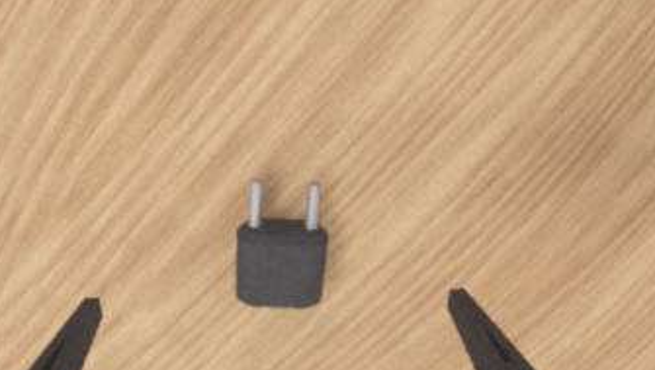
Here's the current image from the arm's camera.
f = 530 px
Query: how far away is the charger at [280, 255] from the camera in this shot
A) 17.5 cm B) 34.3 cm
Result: A
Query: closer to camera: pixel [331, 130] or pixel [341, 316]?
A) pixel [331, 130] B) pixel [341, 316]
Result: A
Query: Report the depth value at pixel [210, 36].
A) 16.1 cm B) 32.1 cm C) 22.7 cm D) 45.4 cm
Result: A
